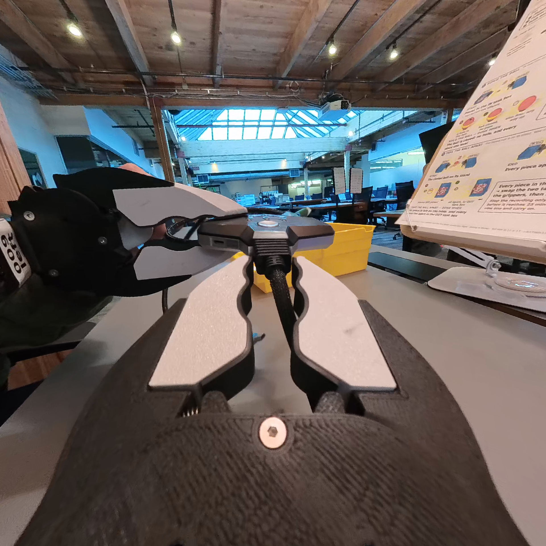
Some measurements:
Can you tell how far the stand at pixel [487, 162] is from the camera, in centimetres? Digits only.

34.7

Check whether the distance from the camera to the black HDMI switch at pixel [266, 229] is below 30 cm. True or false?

true

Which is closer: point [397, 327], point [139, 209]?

point [139, 209]

